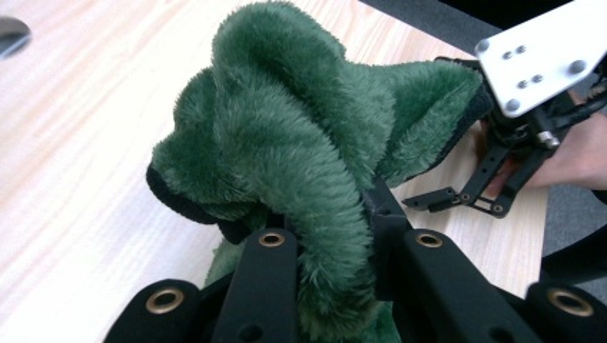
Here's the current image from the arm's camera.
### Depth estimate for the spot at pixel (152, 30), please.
30.2 centimetres

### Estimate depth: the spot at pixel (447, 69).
10.0 centimetres

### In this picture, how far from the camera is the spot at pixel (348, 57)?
32.8 centimetres

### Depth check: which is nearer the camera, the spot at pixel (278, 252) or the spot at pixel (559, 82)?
The spot at pixel (278, 252)

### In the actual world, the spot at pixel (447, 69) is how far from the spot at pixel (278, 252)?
8.0 centimetres

